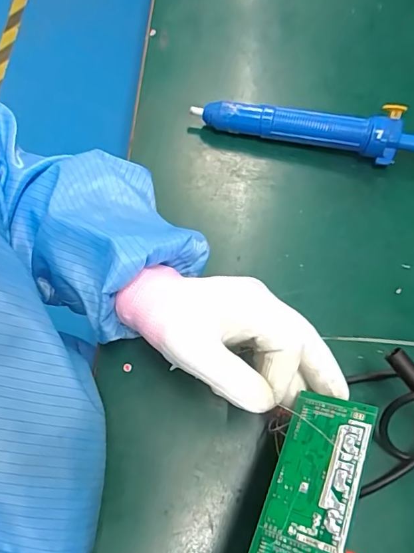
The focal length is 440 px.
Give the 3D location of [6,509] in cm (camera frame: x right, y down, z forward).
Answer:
(-10.3, 12.0, 20.2)

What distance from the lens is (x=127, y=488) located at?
29.4cm

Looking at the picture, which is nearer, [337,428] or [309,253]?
[337,428]

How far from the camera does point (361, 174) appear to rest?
450 millimetres

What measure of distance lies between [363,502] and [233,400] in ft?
0.450

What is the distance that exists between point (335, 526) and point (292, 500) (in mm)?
25

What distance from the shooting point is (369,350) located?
358mm

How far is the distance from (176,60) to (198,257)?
27.6 centimetres

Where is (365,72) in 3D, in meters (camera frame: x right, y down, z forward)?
(0.157, -0.201, 0.507)

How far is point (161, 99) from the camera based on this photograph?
48.4 cm

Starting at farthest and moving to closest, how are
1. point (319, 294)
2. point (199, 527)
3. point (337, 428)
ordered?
point (319, 294), point (199, 527), point (337, 428)

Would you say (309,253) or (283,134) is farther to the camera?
(283,134)

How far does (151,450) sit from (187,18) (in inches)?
18.19

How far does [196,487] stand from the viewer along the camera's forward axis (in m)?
0.298

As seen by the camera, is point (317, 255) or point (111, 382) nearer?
point (111, 382)

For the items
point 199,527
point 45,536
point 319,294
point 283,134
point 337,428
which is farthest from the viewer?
point 283,134

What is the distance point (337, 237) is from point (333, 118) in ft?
0.361

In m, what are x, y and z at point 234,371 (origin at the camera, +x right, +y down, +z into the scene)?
(0.016, 0.057, 0.256)

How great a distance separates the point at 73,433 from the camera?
0.226 meters

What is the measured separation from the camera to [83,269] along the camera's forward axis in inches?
11.51

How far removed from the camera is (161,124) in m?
0.461

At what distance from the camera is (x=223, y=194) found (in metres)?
0.423

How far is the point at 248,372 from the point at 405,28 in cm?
46.4
